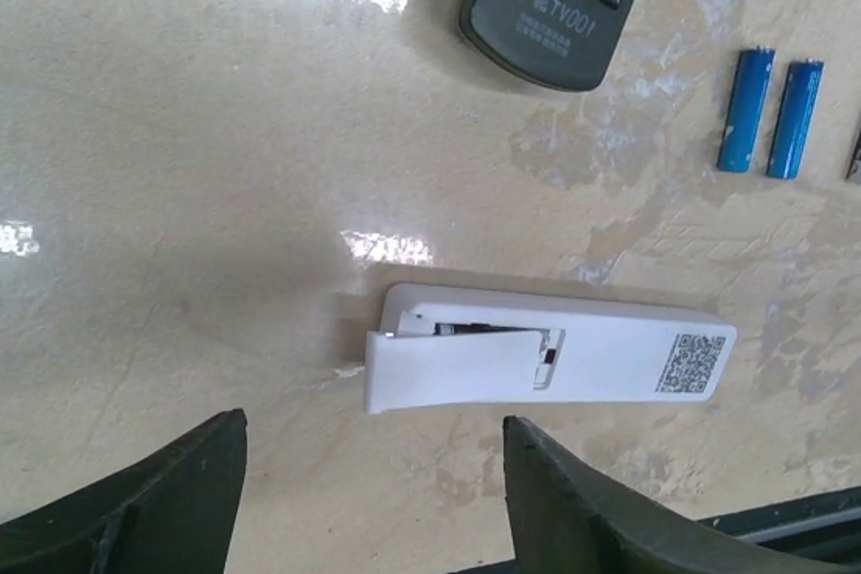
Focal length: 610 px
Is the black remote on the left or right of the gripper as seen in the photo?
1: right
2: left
1
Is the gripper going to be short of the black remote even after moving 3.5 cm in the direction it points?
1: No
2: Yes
2
